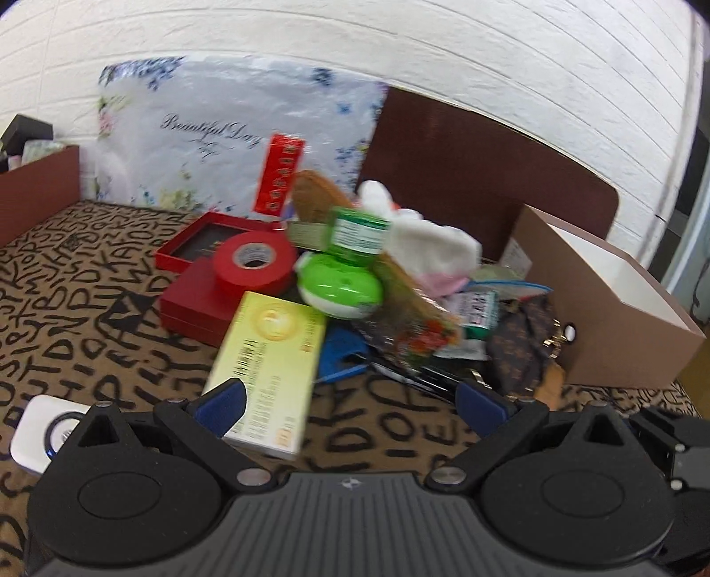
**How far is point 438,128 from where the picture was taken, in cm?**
~43.1 cm

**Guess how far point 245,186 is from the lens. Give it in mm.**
~480 mm

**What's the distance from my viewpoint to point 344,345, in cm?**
~27.5 cm

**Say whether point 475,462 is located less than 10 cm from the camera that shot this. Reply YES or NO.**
YES

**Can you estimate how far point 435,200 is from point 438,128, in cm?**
~11.7 cm

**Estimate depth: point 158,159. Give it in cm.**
~44.7 cm

